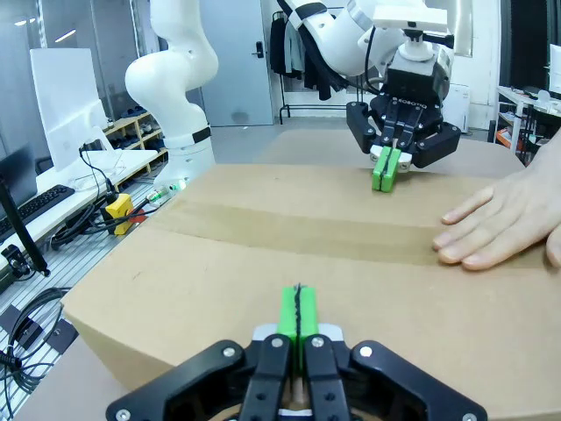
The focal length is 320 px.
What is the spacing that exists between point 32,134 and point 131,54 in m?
1.570

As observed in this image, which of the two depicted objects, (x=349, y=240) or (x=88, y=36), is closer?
(x=349, y=240)

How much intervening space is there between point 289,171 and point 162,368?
239 millimetres

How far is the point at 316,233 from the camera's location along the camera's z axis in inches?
9.01

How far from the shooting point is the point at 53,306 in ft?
1.663

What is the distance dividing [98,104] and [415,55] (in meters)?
1.188

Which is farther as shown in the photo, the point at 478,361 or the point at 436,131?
the point at 436,131

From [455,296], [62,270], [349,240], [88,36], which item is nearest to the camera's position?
[455,296]

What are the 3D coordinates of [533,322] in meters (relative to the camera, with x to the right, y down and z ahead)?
(0.136, 0.056, 0.123)

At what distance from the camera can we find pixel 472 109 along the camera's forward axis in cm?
311.8

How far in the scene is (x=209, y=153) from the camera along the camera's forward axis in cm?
73.1

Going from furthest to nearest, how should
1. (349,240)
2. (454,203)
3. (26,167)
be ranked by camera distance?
1. (26,167)
2. (454,203)
3. (349,240)

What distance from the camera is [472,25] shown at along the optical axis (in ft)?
8.578

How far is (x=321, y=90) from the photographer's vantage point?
3455 millimetres

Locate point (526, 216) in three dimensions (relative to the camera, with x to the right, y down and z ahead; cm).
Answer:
(17.7, -0.2, 17.7)

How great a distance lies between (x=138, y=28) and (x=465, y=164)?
12.101 ft

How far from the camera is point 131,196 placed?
88.3 centimetres

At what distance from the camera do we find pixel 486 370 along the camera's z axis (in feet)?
0.357

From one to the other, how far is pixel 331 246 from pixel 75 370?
277 millimetres

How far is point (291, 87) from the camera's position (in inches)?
146.96

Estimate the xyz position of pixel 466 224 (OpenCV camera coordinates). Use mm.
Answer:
(136, 4, 203)

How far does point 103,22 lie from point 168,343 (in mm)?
3499
